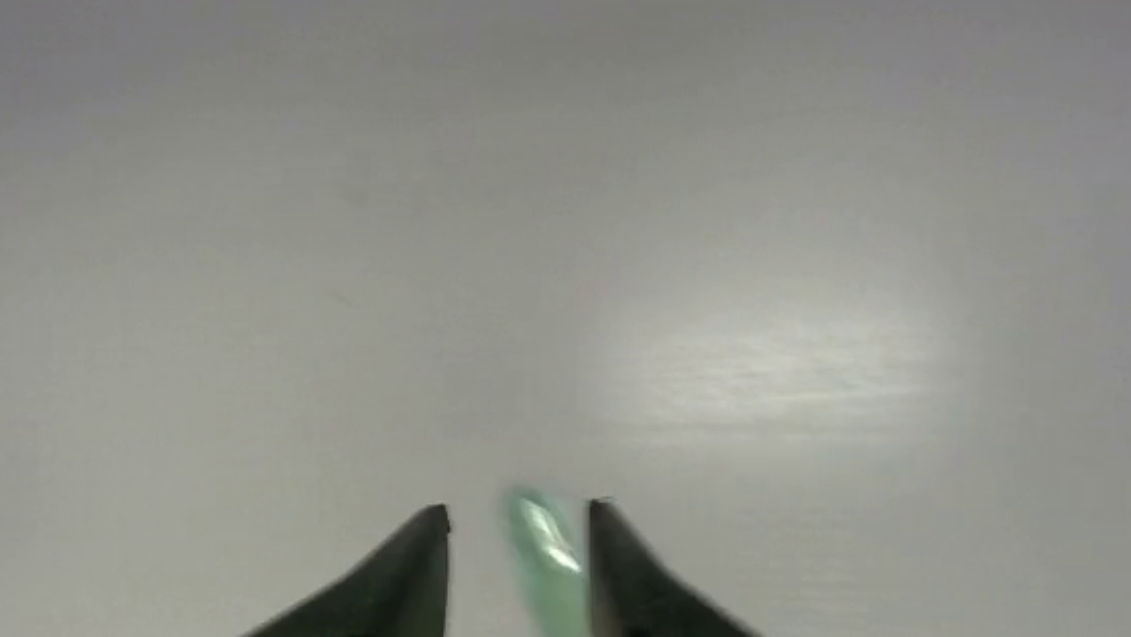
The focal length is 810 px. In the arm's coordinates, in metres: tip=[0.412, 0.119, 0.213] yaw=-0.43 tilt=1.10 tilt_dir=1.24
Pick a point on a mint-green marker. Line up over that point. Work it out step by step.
Mint-green marker: pixel (548, 552)
Spot straight below the gripper: (628, 561)
Gap right in the image: about -0.033 m
Gap up in the image: about 0.004 m
Image right, in the arm's axes = (cos(yaw), sin(yaw)) = (cos(-0.43), sin(-0.43)) = (0.909, -0.417)
Image up, in the arm's axes = (-sin(yaw), cos(yaw)) = (0.417, 0.909)
Move = gap right * image right + gap up * image up = -0.033 * (0.909, -0.417) + 0.004 * (0.417, 0.909) = (-0.028, 0.017) m
New position = tip + move = (0.412, 0.119) + (-0.028, 0.017) = (0.384, 0.136) m
Distance to move = sqrt((-0.028)^2 + 0.017^2) = 0.033 m
Lined up before moving (within 0.02 m)? 0.033 >= 0.02, so no
